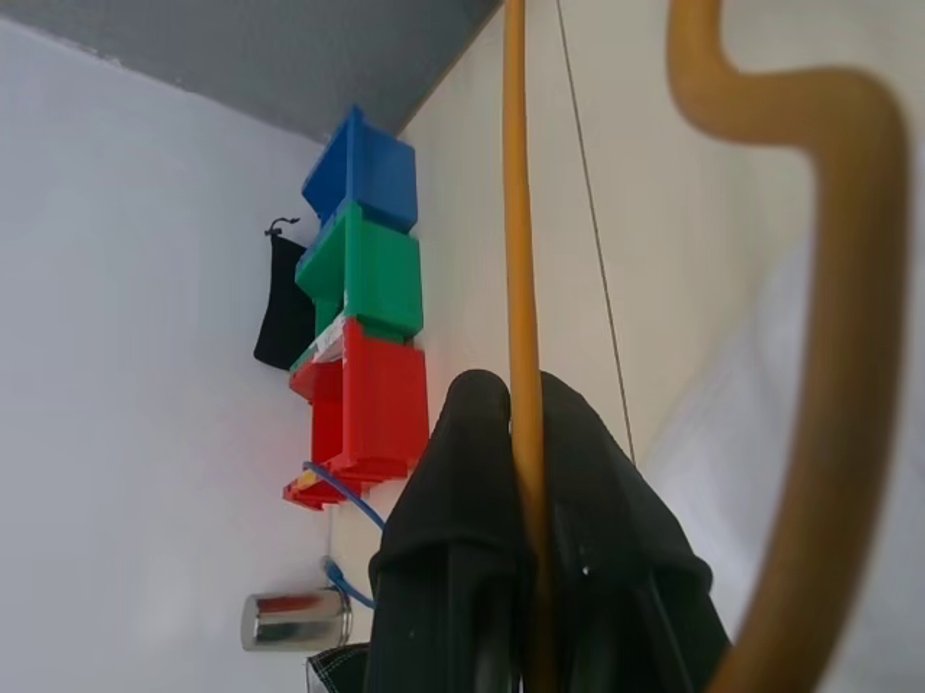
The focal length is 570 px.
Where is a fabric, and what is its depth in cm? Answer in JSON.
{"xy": [286, 331], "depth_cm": 65.1}
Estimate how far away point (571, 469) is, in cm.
6.6
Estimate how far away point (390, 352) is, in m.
0.500
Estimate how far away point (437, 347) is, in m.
0.514
